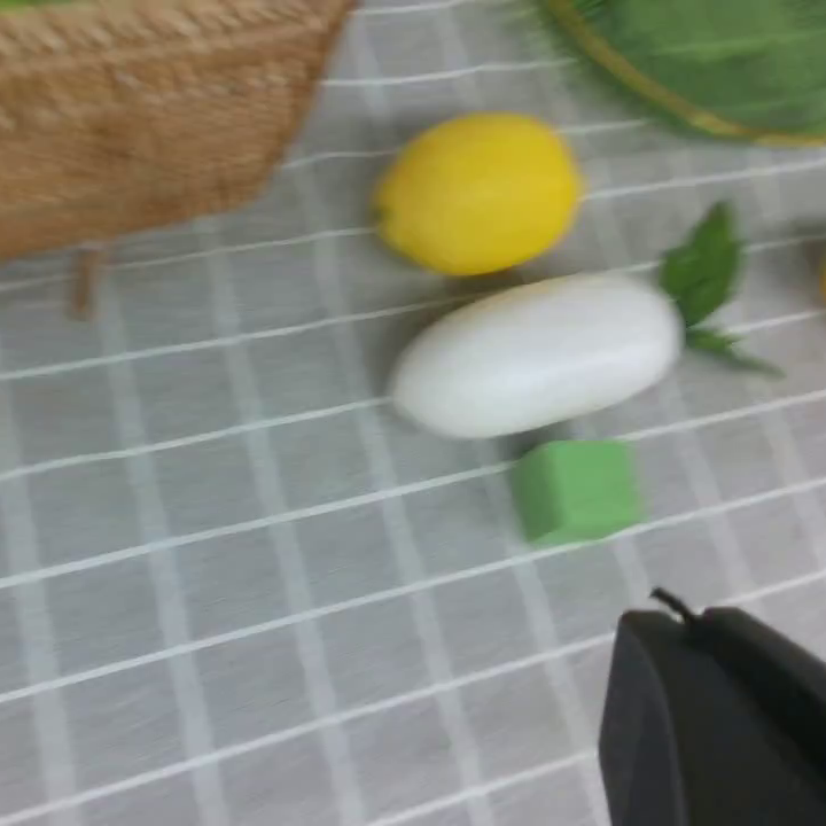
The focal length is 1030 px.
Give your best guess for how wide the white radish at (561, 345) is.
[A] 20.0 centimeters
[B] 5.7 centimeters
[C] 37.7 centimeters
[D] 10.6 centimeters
[B] 5.7 centimeters
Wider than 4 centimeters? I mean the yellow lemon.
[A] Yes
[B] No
[A] Yes
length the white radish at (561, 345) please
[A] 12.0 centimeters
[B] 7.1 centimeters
[A] 12.0 centimeters
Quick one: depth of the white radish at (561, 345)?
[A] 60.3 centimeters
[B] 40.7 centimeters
[B] 40.7 centimeters
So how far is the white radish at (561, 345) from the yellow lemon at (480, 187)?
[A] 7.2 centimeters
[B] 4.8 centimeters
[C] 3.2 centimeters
[A] 7.2 centimeters
